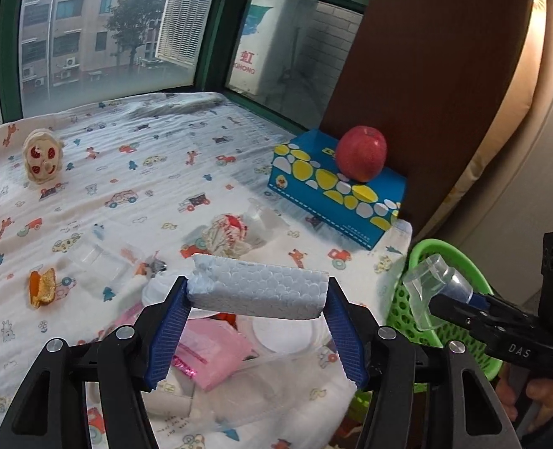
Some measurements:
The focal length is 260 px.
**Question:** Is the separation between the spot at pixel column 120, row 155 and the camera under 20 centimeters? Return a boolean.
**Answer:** False

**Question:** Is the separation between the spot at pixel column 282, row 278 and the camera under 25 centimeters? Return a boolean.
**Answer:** True

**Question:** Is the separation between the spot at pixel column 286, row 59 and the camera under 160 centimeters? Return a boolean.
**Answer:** True

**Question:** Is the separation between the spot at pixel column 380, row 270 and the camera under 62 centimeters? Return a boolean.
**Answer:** True

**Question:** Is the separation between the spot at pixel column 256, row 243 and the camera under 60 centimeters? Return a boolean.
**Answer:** True

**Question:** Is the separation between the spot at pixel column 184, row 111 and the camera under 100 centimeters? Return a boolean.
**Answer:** True

